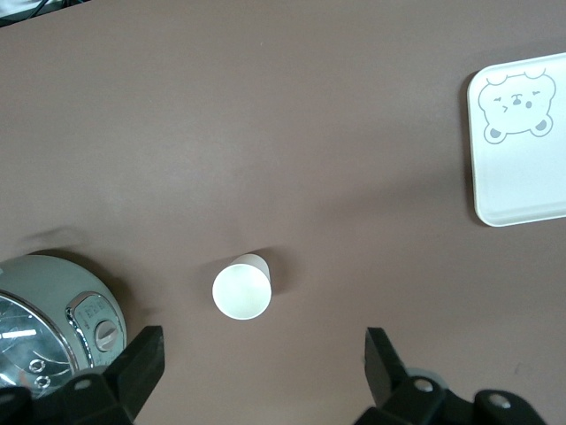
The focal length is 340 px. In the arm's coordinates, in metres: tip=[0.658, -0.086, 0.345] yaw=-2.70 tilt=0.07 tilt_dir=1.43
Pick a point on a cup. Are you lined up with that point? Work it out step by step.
Cup: pixel (242, 285)
Spot straight below the gripper: (287, 224)
Gap right in the image ≈ -0.058 m
Gap up in the image ≈ -0.066 m
Image right, in the arm's axes = (cos(yaw), sin(yaw)) = (cos(-2.70), sin(-2.70)) = (-0.904, -0.427)
Image up, in the arm's axes = (-sin(yaw), cos(yaw)) = (0.427, -0.904)
Move = gap right × image right + gap up × image up = -0.058 × (-0.904, -0.427) + (-0.066) × (0.427, -0.904) = (0.024, 0.084) m
Target = tip + move = (0.658, -0.086) + (0.024, 0.084) = (0.682, -0.002) m
Distance to move = √(0.024² + 0.084²) = 0.087 m
Lined up (within 0.02 m)? 0.087 ≥ 0.02, so no
